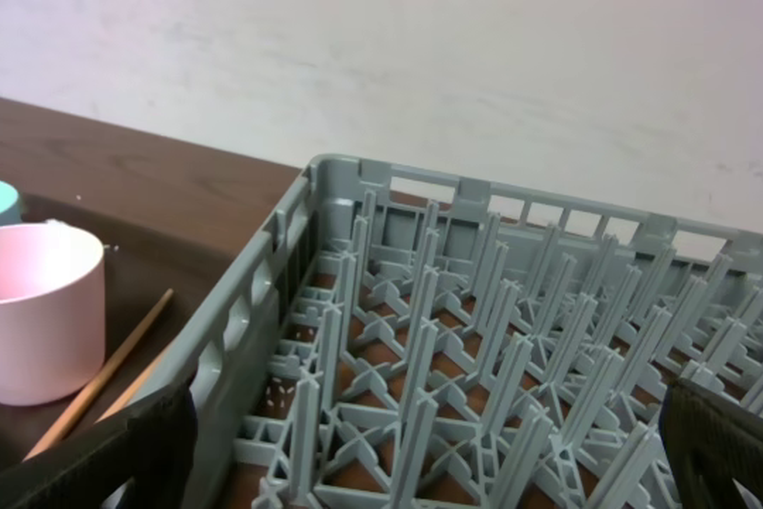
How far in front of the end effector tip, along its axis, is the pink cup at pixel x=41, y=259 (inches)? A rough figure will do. About 7 in
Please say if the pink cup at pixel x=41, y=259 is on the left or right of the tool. Left
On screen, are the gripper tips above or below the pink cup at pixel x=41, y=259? Below
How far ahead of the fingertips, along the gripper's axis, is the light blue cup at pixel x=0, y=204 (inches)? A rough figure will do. About 8 in
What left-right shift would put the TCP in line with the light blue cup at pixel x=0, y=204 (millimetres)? Left: 263 mm
